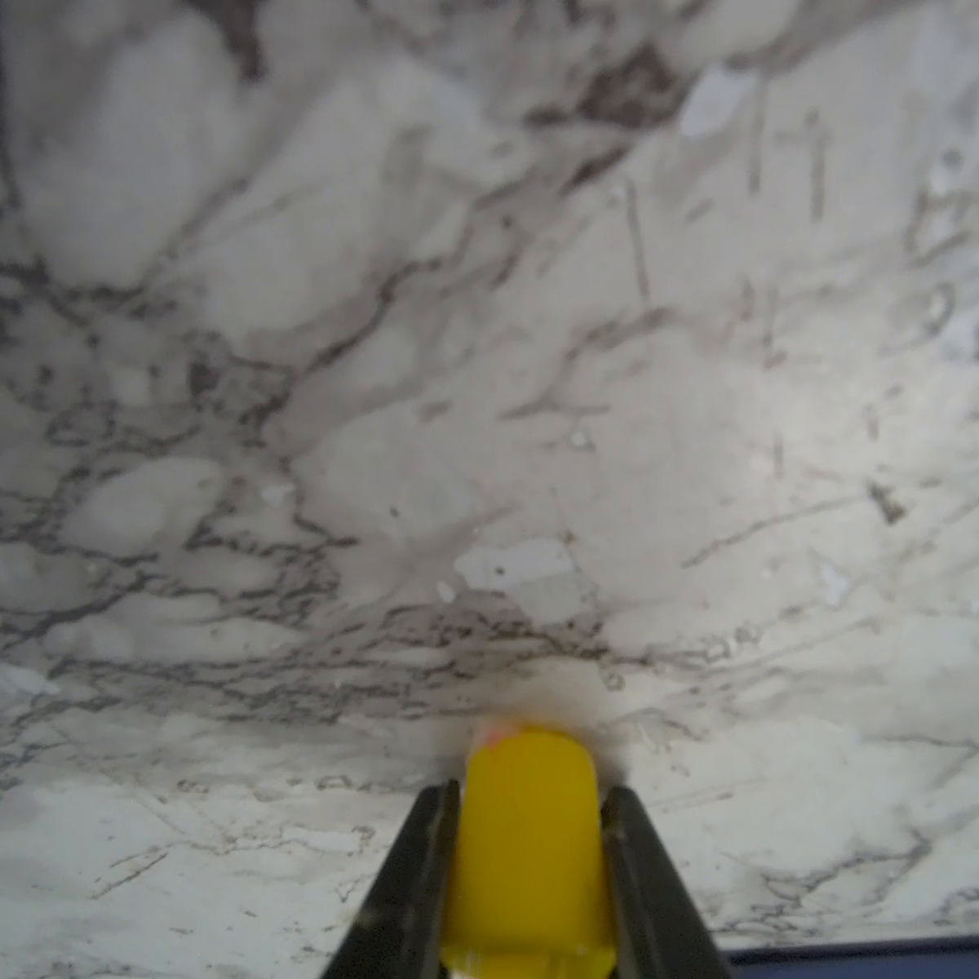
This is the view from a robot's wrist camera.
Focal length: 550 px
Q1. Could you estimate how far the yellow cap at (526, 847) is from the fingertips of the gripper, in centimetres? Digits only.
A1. 2.2

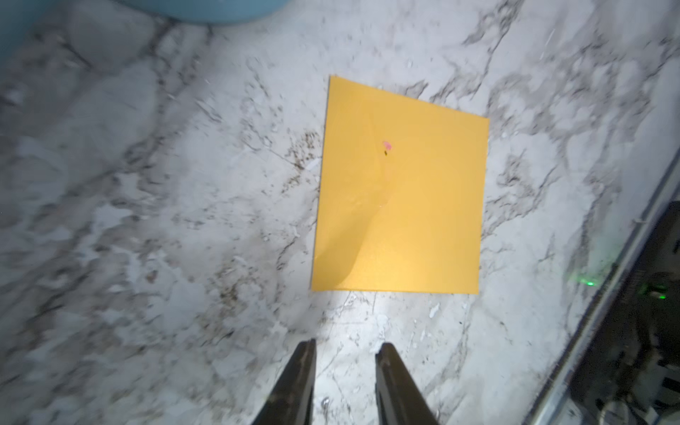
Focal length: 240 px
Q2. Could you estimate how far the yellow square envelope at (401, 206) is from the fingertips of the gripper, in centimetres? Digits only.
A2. 8.0

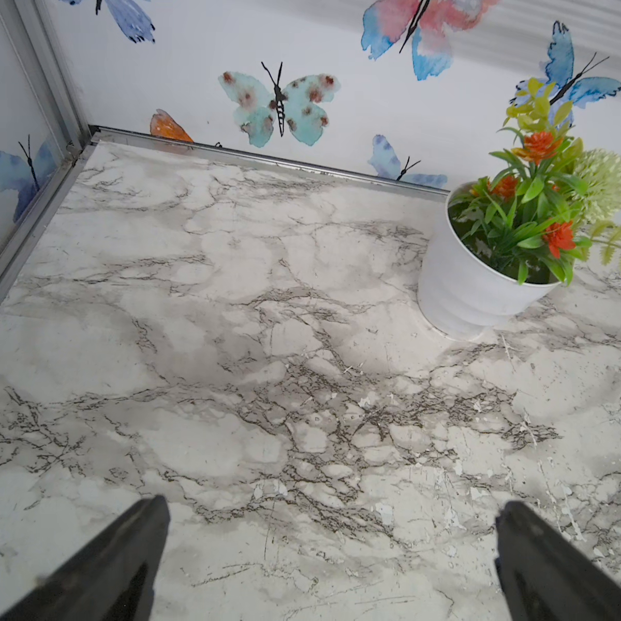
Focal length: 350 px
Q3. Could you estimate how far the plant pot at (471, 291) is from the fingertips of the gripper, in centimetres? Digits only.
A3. 26.7

